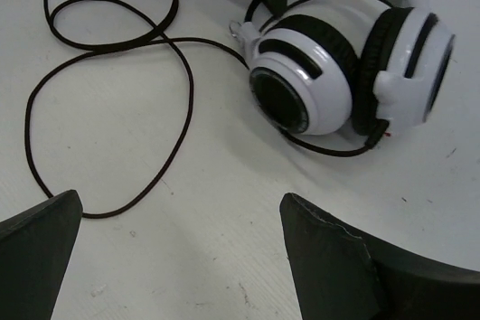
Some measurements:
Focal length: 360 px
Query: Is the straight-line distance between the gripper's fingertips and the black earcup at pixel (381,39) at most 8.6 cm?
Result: nope
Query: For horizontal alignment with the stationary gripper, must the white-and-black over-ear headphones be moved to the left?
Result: yep
